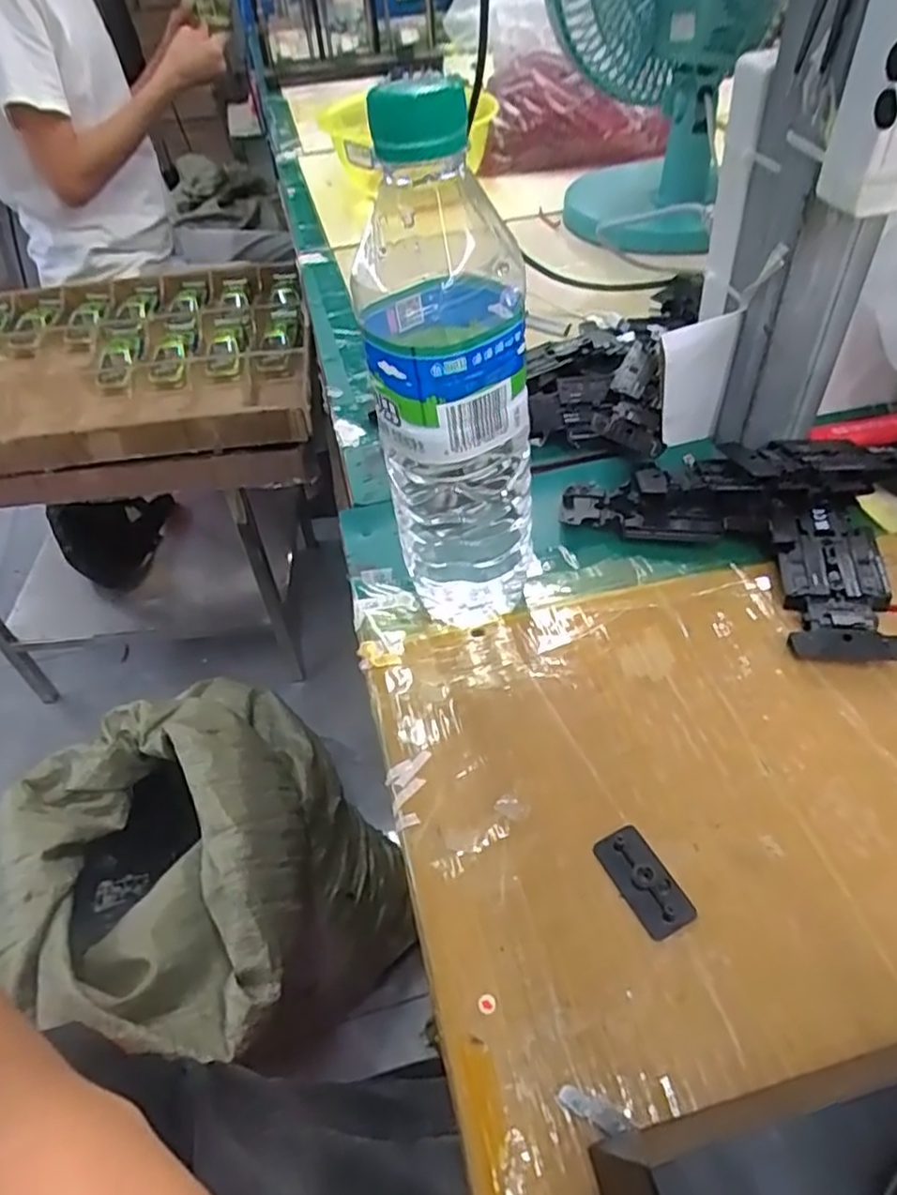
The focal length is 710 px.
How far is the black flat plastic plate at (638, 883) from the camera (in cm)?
27.0
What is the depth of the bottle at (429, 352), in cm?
31.1
